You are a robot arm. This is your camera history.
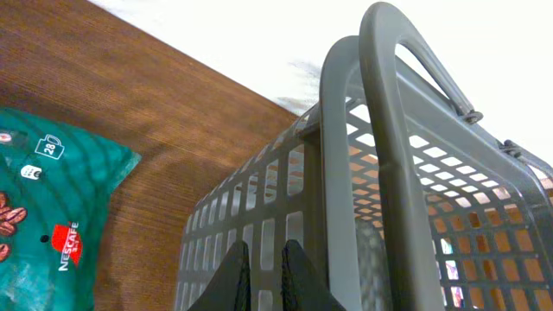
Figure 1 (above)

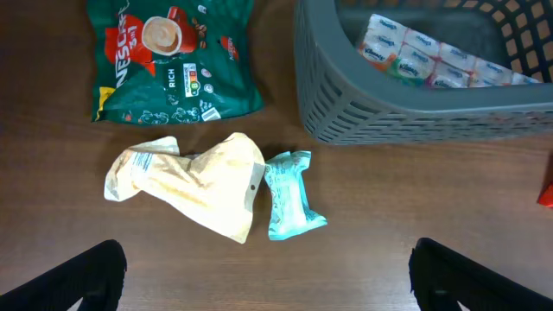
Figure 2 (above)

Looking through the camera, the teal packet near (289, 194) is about 38 centimeters away.
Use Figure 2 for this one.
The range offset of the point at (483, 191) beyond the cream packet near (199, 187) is 7 centimeters.
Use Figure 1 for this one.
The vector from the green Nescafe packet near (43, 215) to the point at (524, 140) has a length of 75 centimeters.
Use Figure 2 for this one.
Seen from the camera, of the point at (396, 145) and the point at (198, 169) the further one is the point at (396, 145).
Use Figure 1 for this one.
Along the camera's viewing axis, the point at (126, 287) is 28 centimeters out.
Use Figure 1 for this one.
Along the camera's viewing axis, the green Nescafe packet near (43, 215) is 21 centimeters out.
